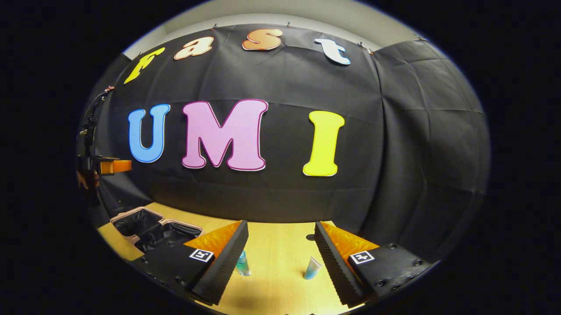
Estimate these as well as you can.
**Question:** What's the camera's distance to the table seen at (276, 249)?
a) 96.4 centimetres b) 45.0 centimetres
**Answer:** b) 45.0 centimetres

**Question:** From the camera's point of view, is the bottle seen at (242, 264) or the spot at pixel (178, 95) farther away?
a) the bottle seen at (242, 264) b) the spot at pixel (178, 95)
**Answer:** b) the spot at pixel (178, 95)

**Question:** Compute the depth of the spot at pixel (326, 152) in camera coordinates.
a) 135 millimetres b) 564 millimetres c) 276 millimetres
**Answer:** b) 564 millimetres

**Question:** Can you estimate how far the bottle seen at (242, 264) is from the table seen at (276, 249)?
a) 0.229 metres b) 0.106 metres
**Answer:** a) 0.229 metres

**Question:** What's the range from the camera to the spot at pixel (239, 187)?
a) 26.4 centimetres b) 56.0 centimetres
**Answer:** b) 56.0 centimetres

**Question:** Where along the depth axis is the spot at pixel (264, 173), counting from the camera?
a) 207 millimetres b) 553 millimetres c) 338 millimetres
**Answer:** b) 553 millimetres

